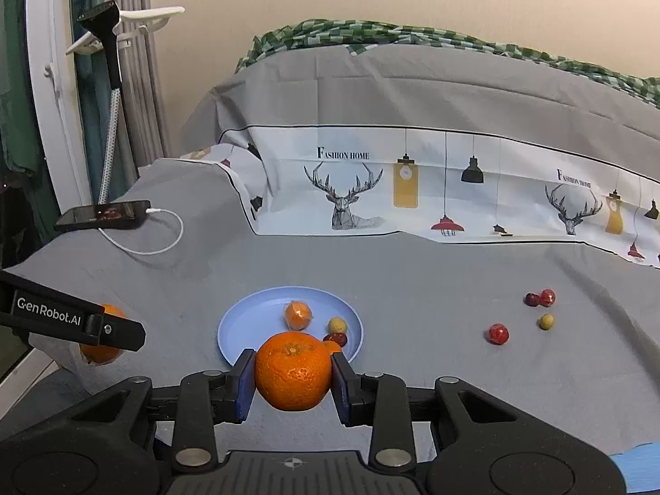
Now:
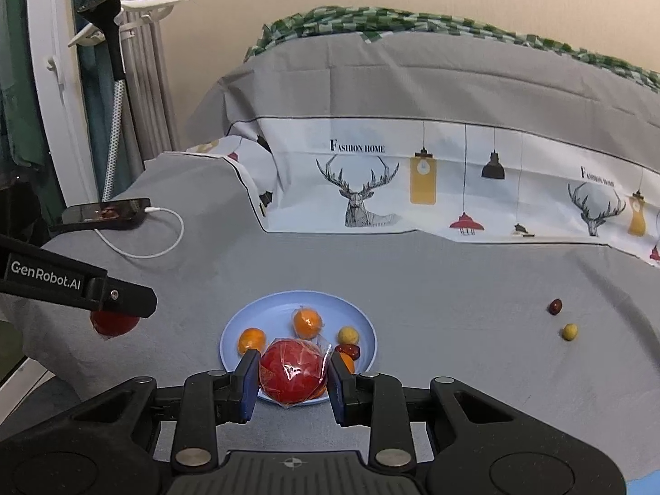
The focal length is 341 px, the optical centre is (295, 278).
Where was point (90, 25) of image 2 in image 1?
[88, 33]
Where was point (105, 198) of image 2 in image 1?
[101, 201]
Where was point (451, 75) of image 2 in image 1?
[432, 85]
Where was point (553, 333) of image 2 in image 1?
[530, 323]
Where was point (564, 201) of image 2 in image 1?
[542, 202]
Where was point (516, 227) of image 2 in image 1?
[495, 227]
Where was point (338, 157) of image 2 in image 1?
[324, 164]
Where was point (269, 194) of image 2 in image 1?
[259, 199]
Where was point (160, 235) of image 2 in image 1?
[160, 235]
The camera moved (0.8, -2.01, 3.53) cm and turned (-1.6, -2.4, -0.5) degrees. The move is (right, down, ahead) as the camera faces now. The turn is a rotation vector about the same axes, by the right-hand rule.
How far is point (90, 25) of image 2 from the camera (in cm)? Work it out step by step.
In image 1: (88, 33)
Lens distortion: too large to triangulate
Depth ≈ 57.4 cm
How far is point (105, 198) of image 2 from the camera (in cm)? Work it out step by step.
In image 1: (101, 201)
Lens distortion: too large to triangulate
Depth ≈ 76.7 cm
